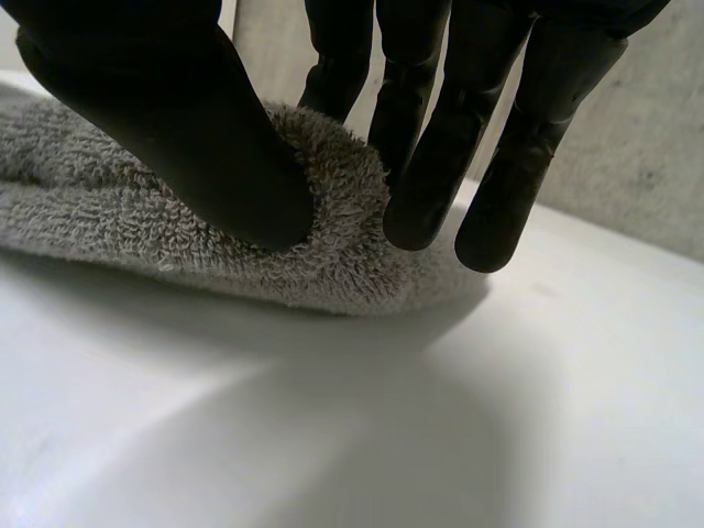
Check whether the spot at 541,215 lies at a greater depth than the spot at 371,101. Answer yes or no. no
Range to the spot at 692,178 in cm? ~49.5 centimeters
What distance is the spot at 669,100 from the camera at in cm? ~49.3 centimeters
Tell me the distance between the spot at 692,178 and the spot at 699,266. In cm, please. ~10.2 centimeters
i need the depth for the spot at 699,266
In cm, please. ~48.0 centimeters
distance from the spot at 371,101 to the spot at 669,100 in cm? ~41.3 centimeters
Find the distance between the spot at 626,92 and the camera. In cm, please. ~51.6 centimeters
